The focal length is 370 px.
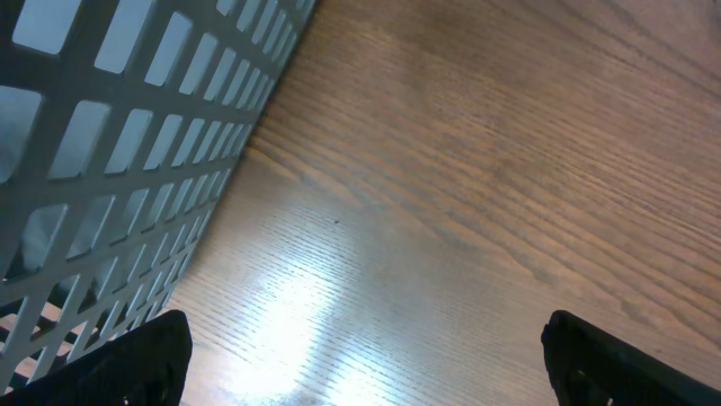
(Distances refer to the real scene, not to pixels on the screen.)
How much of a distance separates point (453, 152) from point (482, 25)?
10.6 cm

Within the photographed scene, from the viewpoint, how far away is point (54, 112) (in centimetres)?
9.7

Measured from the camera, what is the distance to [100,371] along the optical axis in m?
0.068

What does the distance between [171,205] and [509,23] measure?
288 mm

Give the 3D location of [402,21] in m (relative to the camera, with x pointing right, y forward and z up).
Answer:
(0.033, 0.304, 0.152)

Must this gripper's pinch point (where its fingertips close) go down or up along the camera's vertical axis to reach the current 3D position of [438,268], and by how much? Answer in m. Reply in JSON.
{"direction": "down", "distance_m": 0.023}

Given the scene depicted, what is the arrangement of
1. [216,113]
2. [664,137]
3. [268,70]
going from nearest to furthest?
[216,113]
[268,70]
[664,137]

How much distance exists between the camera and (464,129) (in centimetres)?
30.9

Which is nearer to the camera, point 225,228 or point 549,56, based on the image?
point 549,56

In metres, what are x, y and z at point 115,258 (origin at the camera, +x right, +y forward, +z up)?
(-0.115, 0.169, -0.025)

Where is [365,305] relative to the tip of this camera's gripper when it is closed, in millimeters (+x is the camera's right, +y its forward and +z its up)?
(3, 236, -57)

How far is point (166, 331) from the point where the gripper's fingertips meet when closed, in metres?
0.047

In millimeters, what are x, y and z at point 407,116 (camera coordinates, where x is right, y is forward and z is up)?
(37, 312, 75)

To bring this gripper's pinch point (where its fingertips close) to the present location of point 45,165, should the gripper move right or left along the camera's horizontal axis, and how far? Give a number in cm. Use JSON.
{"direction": "left", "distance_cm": 8.9}

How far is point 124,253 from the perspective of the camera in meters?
0.174

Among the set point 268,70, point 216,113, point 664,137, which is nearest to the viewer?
point 216,113

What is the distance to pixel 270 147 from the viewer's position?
0.323 metres

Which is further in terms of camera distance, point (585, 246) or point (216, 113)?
point (585, 246)

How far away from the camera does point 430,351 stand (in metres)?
0.332

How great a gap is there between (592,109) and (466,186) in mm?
119

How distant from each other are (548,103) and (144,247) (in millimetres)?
310

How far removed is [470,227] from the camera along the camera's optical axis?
0.318 m

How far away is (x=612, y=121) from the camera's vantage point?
300mm

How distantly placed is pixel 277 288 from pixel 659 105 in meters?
0.360

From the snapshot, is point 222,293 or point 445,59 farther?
point 222,293

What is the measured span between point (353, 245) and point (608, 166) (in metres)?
0.226

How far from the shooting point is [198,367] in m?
0.350
